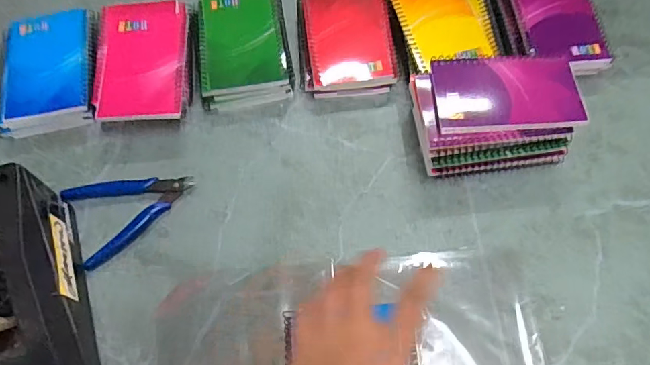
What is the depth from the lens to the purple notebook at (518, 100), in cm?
44.9
